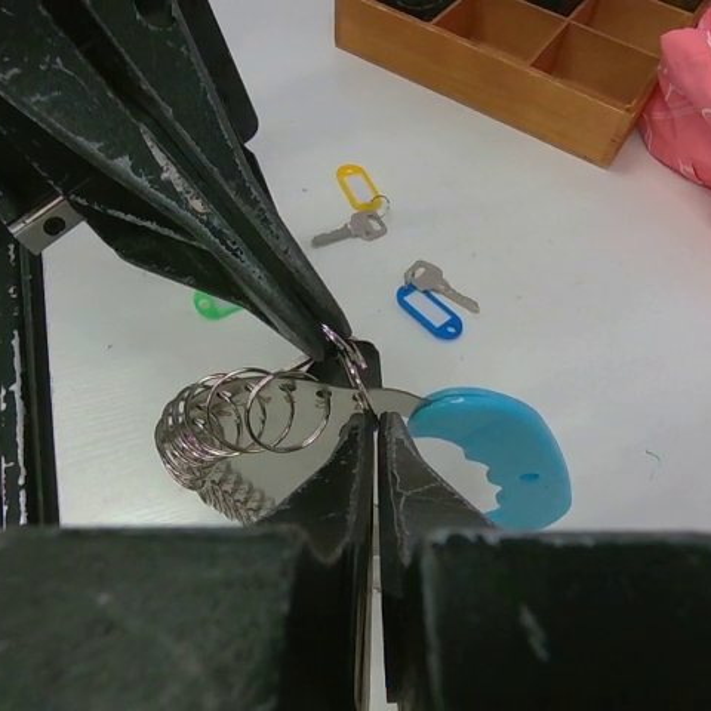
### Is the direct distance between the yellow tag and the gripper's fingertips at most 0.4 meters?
yes

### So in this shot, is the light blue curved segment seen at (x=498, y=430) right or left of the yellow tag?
right

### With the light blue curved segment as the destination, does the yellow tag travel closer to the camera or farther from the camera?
closer

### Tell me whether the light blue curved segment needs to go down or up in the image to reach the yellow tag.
up

